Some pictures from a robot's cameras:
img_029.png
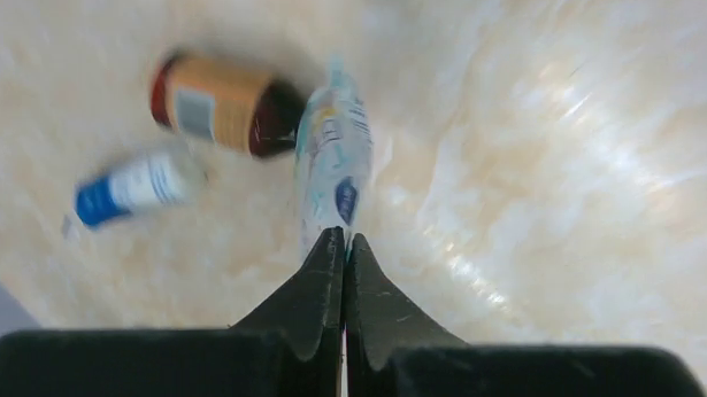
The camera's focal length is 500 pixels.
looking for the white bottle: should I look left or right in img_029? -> Left.
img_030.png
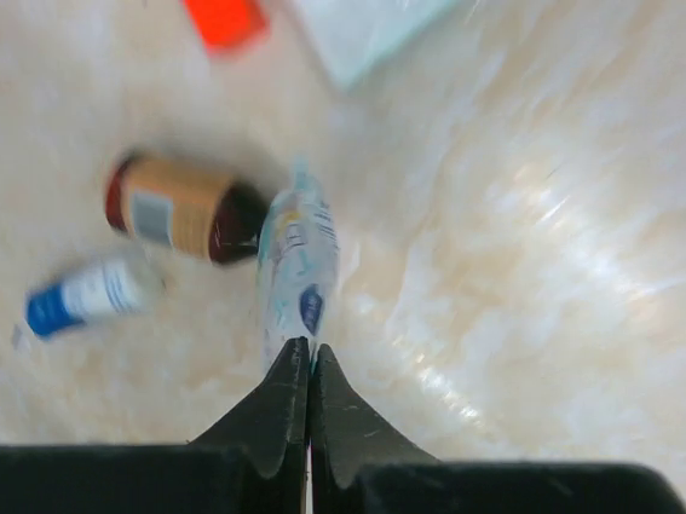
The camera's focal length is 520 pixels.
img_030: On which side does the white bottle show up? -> Left.
